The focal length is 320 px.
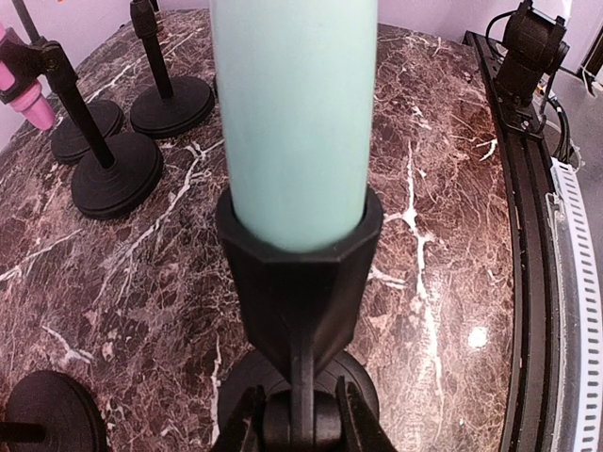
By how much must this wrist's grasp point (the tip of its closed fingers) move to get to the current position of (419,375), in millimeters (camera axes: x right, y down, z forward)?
(93, 58, 123)

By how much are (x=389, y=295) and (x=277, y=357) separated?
0.623 ft

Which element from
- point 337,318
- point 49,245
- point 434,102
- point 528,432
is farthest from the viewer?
point 434,102

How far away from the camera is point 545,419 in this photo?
0.182 meters

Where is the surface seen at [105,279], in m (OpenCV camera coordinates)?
(-0.171, 0.047, 0.257)

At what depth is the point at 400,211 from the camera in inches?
11.33

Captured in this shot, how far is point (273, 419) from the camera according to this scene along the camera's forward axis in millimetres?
70

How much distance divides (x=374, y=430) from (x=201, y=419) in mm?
190

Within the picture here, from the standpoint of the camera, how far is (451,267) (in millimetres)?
258

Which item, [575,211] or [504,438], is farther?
[575,211]

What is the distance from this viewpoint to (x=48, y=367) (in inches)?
8.35

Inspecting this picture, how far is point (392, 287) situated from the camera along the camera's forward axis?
0.252 meters

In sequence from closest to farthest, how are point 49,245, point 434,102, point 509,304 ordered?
point 509,304 < point 49,245 < point 434,102

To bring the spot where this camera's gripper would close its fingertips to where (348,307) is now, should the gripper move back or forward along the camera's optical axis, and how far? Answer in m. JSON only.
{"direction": "back", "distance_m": 0.019}

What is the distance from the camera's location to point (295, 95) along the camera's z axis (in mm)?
48

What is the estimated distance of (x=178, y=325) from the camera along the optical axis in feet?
0.781

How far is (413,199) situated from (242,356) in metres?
0.208

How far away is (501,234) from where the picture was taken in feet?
0.899

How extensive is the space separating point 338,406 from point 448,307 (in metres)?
0.202

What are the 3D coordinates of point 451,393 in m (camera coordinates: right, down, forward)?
(0.122, 0.128, 0.206)

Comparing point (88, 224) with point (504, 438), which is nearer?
point (504, 438)

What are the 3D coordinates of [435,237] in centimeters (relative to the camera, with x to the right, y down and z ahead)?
(12.9, 1.0, 27.3)

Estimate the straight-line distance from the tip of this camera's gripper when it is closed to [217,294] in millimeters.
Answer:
171

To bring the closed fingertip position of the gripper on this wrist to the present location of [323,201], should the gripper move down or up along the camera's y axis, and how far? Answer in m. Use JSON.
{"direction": "up", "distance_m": 0.059}

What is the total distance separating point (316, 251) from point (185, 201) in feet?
0.851

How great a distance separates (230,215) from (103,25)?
28.62 inches

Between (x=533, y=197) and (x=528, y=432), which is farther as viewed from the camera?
(x=533, y=197)
